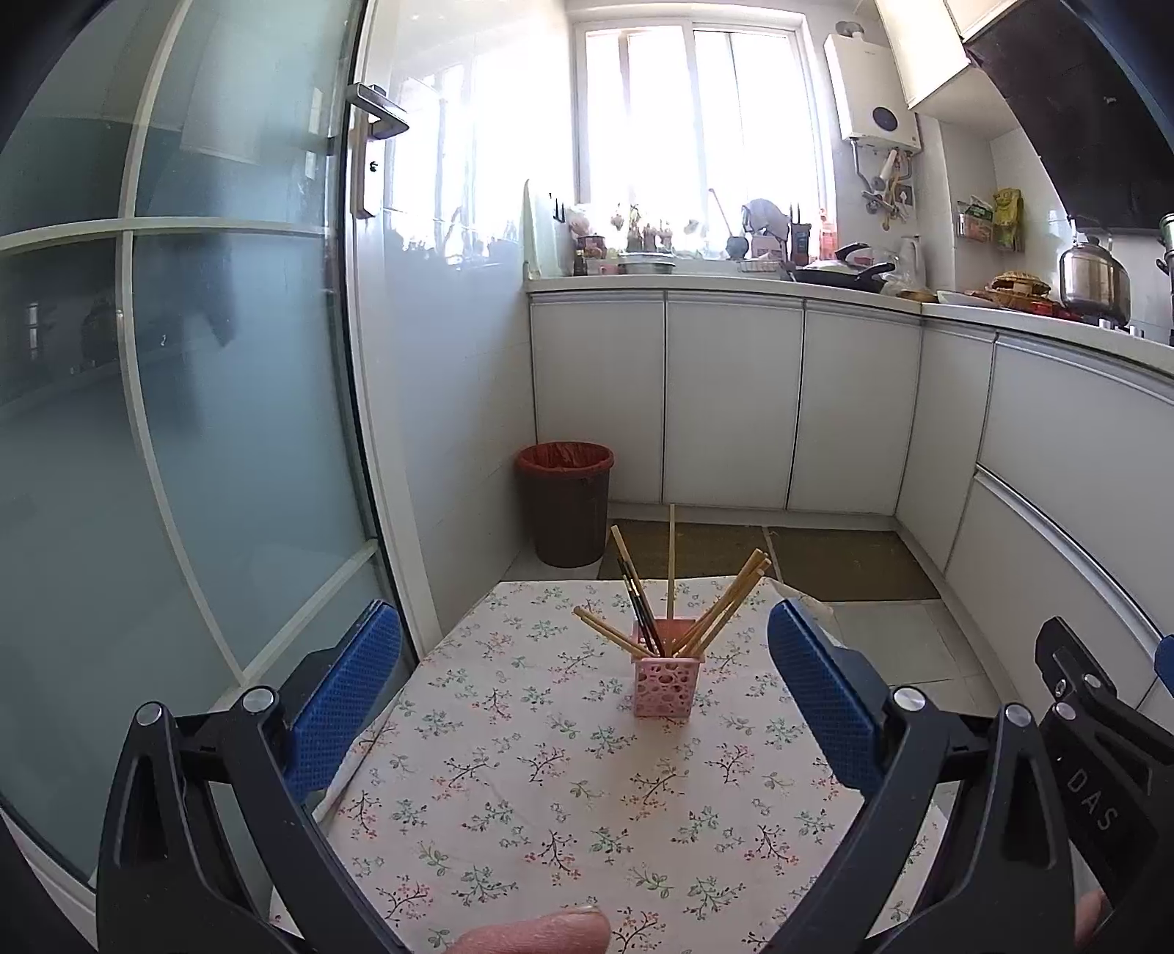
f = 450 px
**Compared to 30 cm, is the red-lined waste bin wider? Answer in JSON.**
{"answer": false}

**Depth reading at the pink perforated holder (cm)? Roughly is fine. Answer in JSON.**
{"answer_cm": 45}

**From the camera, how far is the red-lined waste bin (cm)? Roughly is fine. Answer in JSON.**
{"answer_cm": 113}

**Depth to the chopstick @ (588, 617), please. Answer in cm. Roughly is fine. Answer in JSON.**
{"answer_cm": 38}

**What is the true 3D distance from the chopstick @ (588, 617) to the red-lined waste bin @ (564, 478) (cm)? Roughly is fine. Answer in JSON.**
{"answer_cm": 76}

